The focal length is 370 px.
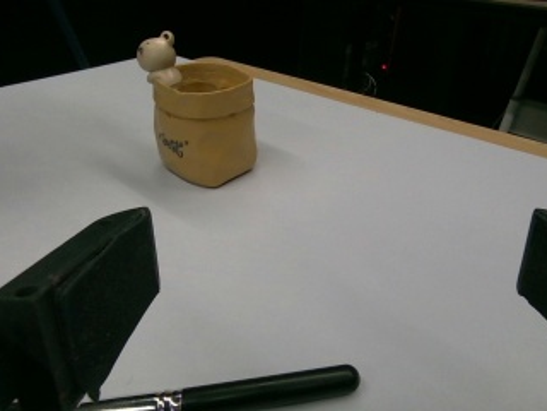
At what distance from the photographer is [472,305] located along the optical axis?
0.644 feet

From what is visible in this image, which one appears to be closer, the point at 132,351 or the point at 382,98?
the point at 132,351

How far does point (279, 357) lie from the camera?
176mm

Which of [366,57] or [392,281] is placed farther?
[366,57]

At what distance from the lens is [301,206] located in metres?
0.28

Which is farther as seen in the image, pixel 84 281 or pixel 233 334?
pixel 233 334

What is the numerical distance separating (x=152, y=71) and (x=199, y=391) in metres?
0.22

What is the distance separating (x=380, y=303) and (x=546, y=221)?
0.14 metres

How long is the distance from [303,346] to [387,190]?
0.519 ft

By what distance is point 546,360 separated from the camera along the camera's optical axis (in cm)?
16.8

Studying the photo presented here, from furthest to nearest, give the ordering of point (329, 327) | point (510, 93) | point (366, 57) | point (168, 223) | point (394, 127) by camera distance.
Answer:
point (366, 57), point (510, 93), point (394, 127), point (168, 223), point (329, 327)

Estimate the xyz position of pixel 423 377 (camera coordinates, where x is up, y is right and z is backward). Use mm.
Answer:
(-79, 69, -165)

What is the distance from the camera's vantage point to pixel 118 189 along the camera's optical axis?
298 millimetres

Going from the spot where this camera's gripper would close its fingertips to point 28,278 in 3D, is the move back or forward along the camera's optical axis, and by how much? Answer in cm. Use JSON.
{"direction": "back", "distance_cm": 5.0}

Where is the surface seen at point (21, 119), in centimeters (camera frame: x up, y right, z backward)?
(9.0, -26.0, -40.5)

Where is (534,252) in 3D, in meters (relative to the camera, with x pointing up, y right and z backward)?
(-0.010, 0.057, -0.077)

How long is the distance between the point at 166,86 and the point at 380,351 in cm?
21.7

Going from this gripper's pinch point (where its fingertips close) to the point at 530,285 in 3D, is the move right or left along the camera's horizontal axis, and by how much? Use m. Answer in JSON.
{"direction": "right", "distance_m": 0.039}

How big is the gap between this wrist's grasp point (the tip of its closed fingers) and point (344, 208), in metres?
0.17

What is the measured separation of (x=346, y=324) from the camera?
19.0cm

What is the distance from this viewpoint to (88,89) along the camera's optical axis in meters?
0.48

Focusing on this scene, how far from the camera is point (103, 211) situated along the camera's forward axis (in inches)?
10.80

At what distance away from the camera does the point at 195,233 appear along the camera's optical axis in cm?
25.3

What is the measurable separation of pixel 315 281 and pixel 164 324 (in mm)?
84

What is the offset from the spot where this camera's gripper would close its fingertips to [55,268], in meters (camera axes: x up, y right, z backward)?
(-0.004, -0.054, 0.047)

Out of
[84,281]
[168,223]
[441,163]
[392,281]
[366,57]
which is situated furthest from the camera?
[366,57]

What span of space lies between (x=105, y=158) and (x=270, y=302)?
221 mm
